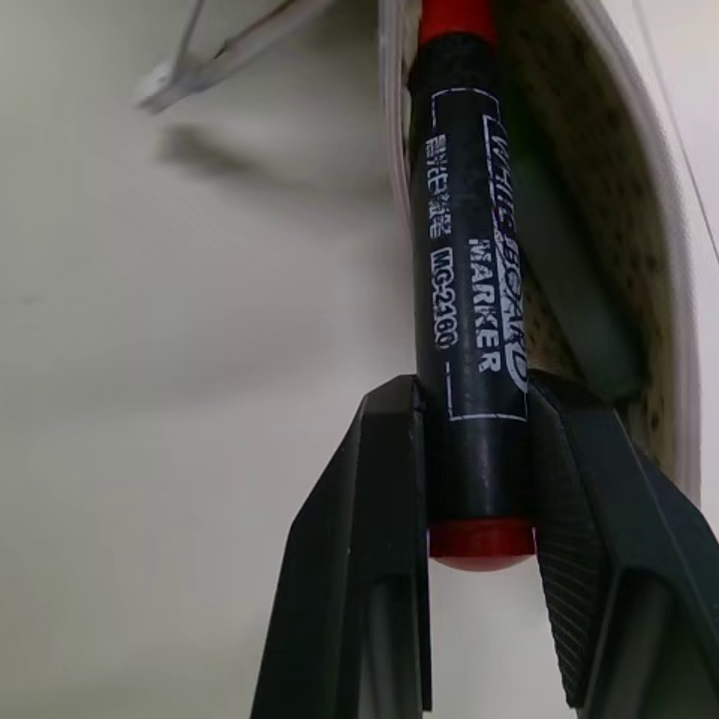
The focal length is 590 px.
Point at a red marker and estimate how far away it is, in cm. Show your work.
Pixel: (468, 301)
Edge pixels: (416, 288), (520, 281)
Span in pixels = sqrt((520 - 416)^2 + (288 - 281)^2) = 104 px
Physical span: about 1.8 cm
Depth = focal length * physical span / span in pixels = 590 * 1.8 / 104 = 10.2 cm
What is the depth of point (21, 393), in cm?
12.2
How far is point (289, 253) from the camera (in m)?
0.17
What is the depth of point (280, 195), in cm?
16.7
